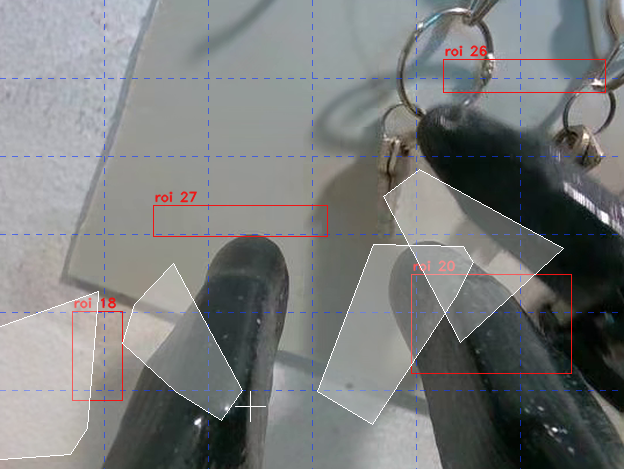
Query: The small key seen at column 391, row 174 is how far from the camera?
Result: 194mm
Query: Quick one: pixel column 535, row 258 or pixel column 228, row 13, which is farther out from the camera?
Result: pixel column 228, row 13
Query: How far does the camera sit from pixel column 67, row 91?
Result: 178mm
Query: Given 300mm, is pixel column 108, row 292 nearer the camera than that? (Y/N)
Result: Y
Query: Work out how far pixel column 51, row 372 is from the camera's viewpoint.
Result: 219mm
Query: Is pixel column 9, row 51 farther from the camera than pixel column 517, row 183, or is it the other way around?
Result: pixel column 9, row 51
